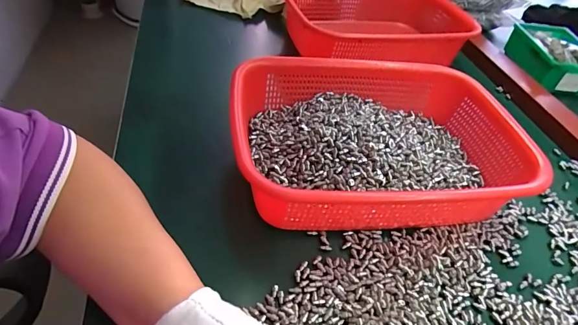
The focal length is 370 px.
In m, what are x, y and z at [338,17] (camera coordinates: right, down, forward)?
(0.091, -0.266, 0.675)

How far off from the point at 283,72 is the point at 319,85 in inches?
1.91

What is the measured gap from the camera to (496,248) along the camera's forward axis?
0.349m

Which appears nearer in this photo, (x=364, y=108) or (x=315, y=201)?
(x=315, y=201)

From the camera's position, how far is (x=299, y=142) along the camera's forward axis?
0.377 meters

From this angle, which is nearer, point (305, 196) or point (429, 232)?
point (305, 196)

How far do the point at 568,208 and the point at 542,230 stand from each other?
5.5 centimetres

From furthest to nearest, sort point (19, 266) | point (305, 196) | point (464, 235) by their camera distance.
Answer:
point (19, 266) > point (464, 235) > point (305, 196)

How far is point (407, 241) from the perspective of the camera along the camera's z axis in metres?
0.339

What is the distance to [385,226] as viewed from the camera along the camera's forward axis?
0.339 meters

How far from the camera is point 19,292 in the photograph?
421 millimetres

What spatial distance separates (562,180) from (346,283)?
31.9 cm

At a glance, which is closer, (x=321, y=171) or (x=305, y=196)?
(x=305, y=196)

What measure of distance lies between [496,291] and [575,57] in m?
0.485

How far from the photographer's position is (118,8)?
2245mm

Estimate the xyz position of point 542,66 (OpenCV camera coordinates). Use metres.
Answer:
(0.395, -0.150, 0.574)

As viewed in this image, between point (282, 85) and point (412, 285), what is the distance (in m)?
0.251

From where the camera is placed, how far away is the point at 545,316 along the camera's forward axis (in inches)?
11.87

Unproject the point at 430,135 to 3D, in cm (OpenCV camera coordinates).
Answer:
(17.1, -3.2, 44.5)

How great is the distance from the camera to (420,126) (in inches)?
18.01

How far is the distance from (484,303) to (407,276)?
0.066 metres

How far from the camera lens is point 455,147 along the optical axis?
43.1 cm

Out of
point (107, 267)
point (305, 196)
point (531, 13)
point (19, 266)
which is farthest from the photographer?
point (531, 13)
